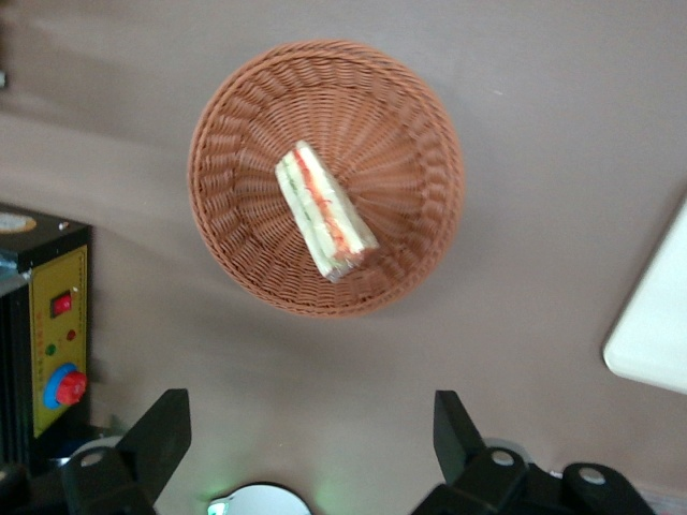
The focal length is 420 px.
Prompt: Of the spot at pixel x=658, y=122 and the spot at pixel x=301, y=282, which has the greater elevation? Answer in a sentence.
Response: It's the spot at pixel x=301, y=282.

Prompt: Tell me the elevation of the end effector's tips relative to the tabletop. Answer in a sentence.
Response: I'd estimate 35.8 centimetres.

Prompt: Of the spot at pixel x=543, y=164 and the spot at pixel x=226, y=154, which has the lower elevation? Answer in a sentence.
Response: The spot at pixel x=543, y=164 is lower.

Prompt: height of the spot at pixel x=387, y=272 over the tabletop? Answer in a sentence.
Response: Its height is 3.2 centimetres.

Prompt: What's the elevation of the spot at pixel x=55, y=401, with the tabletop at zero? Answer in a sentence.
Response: It's 8.8 centimetres up.

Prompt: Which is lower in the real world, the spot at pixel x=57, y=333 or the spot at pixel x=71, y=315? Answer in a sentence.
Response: It's the spot at pixel x=71, y=315.

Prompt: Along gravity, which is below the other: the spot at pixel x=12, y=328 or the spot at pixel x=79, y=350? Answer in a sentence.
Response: The spot at pixel x=79, y=350 is lower.

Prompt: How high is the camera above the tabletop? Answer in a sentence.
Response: It's 49.3 centimetres up.

